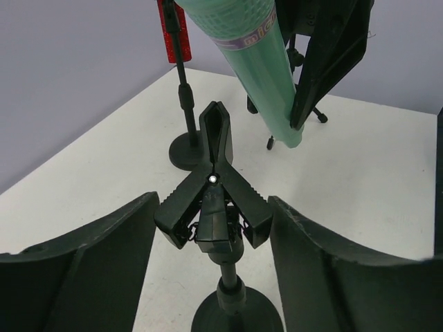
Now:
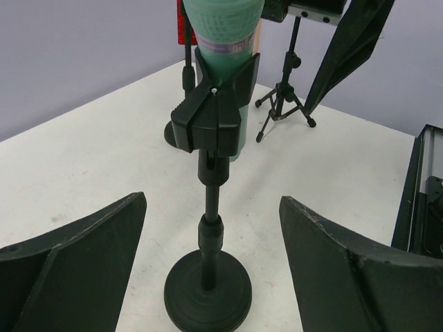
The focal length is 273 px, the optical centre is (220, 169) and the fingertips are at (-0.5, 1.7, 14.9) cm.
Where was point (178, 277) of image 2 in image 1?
[203, 326]
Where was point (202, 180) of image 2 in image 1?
[216, 262]
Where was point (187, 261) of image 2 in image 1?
[210, 306]
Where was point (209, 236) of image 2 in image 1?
[231, 302]
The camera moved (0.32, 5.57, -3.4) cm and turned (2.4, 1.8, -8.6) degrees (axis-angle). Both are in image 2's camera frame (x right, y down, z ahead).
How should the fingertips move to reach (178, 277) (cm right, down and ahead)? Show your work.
In image 1: (203, 326)
Lens distortion: small
Corrected for the turn = (203, 326) rotated by (-2.4, -1.8, 8.6) degrees = (169, 337)
Shift in y = 337 - 277 = 60 px
Pixels from centre = 337 - 169 = 168 px
Depth = (focal length * move down - pixels from centre * move ahead) / shift = (273 * 5.57 - 168 * (-3.4)) / 60 = (1520.61 - (-571.2)) / 60 = 2091.81 / 60 = 34.9 cm
Right of the camera = (x - centre x) * depth / focal length = (178 - 220) * 34.9 / 273 = -5.4 cm
Down from the camera = (y - centre y) * depth / focal length = (277 - 169) * 34.9 / 273 = 13.8 cm
From the fingertips = (right, down, depth) - fingertips = (-5.4, 13.8, 34.9) - (-0.5, 1.7, 14.9) = (-4.9, 12.1, 20.0) cm
Would the fingertips close on that exact spot? no
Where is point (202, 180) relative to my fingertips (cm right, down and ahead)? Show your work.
In image 1: (216, 262)
Lens distortion: small
Corrected for the turn = (216, 262) rotated by (-2.4, -1.8, 8.6) degrees = (192, 273)
Shift in y = 273 - 180 = 93 px
Pixels from centre = 273 - 169 = 104 px
Depth = (focal length * move down - pixels from centre * move ahead) / shift = (273 * 5.57 - 104 * (-3.4)) / 93 = (1520.61 - (-353.6)) / 93 = 1874.21 / 93 = 20.2 cm
Right of the camera = (x - centre x) * depth / focal length = (202 - 220) * 20.2 / 273 = -1.3 cm
Down from the camera = (y - centre y) * depth / focal length = (180 - 169) * 20.2 / 273 = 0.8 cm
From the fingertips = (right, down, depth) - fingertips = (-1.3, 0.8, 20.2) - (-0.5, 1.7, 14.9) = (-0.8, -0.9, 5.3) cm
Would the fingertips close on that exact spot? no
